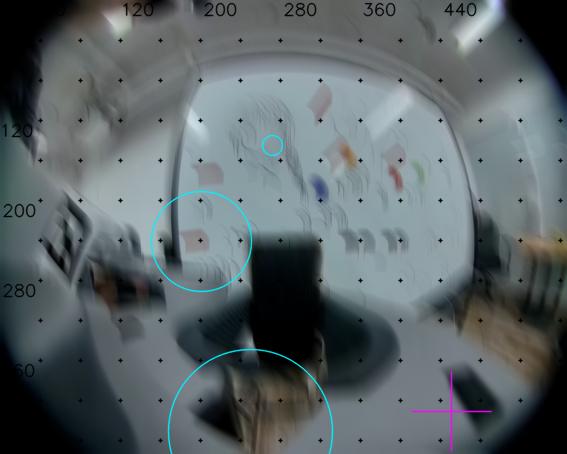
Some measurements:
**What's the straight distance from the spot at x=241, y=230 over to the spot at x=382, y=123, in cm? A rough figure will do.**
about 50 cm

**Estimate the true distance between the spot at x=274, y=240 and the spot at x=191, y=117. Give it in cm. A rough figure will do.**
about 43 cm

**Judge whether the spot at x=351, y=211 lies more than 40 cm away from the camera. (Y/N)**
N

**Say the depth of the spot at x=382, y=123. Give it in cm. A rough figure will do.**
about 29 cm

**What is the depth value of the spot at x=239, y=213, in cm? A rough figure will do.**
about 27 cm

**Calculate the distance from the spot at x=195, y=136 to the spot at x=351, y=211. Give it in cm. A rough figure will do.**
about 42 cm

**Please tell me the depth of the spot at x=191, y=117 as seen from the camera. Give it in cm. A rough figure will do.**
about 26 cm

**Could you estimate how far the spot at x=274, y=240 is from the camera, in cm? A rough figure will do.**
about 10 cm

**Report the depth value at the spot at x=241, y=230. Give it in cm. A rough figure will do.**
about 27 cm

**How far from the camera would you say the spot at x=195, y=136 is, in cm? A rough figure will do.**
about 26 cm

